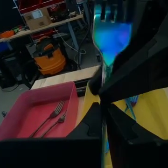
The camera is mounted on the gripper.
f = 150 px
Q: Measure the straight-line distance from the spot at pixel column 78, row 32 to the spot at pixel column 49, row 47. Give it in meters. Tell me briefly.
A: Best guess: 0.99 metres.
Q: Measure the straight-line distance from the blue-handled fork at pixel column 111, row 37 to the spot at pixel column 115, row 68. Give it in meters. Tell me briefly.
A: Best guess: 0.02 metres.
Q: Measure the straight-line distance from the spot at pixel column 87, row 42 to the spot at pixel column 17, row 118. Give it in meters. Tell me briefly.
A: Best guess: 3.20 metres.
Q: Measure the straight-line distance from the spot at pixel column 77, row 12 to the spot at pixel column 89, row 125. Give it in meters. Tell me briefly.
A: Best guess: 2.68 metres.
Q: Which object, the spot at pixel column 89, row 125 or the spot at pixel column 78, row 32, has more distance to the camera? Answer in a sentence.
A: The farther one is the spot at pixel column 78, row 32.
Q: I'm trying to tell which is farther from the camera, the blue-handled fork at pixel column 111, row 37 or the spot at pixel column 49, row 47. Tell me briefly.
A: The spot at pixel column 49, row 47.
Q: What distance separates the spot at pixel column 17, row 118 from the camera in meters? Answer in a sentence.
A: That's 0.46 metres.
